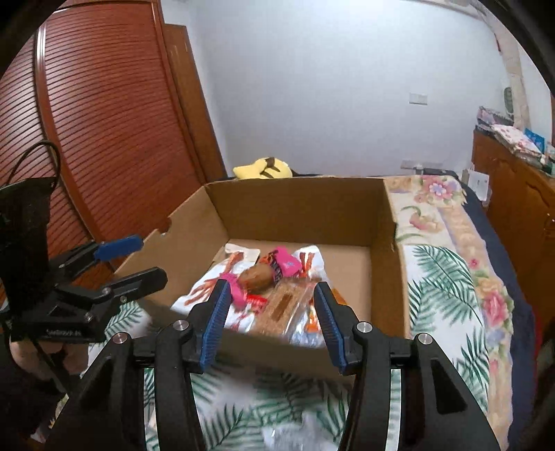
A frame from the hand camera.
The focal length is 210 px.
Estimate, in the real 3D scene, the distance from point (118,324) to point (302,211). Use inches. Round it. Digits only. 16
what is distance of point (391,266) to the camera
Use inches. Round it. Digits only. 7
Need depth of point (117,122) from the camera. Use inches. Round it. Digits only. 25
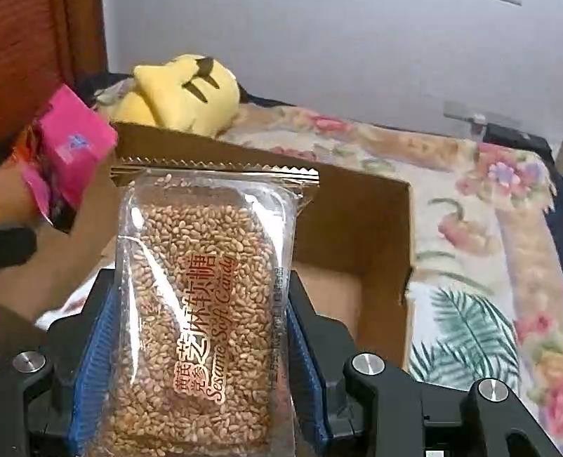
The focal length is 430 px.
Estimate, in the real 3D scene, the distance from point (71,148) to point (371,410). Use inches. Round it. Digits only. 5
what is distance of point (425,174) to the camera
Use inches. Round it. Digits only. 45
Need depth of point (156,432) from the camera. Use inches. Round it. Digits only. 4
